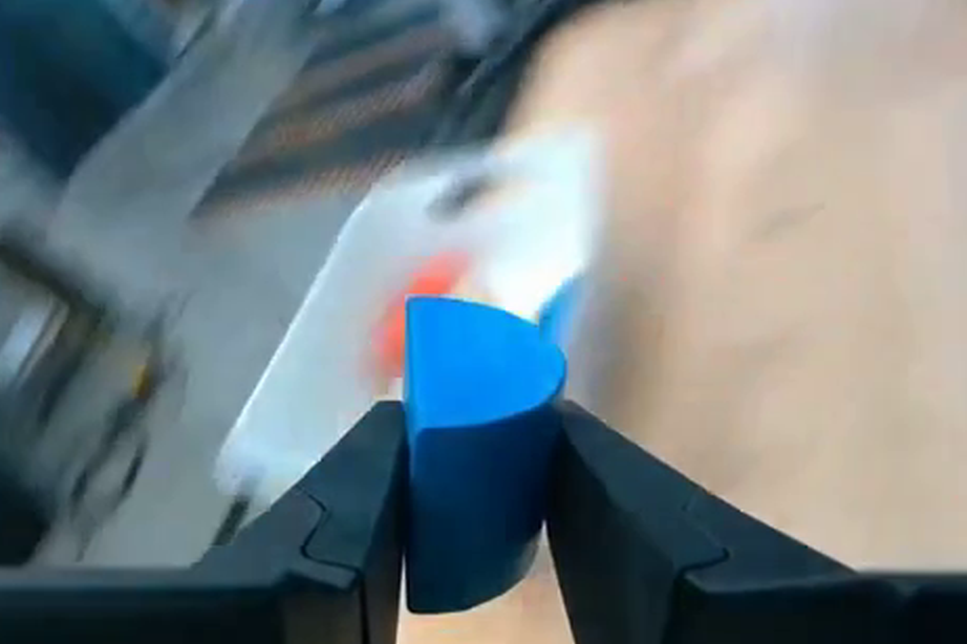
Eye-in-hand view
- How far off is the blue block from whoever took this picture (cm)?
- 8.7cm
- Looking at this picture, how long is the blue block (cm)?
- 4.8cm
